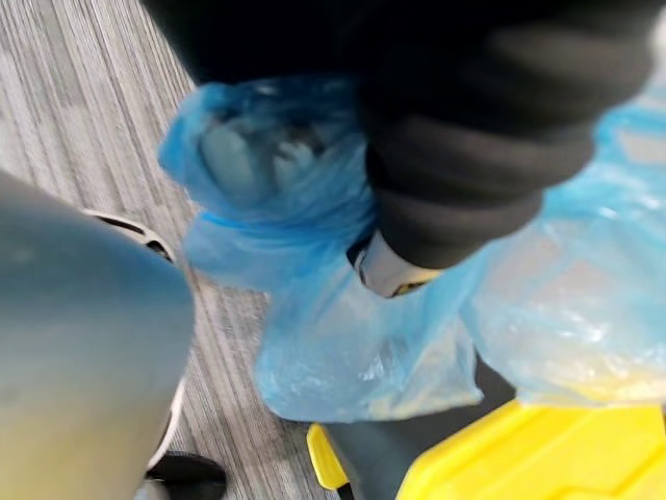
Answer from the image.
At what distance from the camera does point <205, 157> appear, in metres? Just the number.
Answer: 0.080
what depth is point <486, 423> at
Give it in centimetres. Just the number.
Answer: 24.2
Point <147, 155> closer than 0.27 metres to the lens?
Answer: no
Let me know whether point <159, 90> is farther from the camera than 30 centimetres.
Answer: yes
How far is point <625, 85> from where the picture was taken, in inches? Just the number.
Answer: 1.7
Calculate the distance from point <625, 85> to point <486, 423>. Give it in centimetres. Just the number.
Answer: 26.0
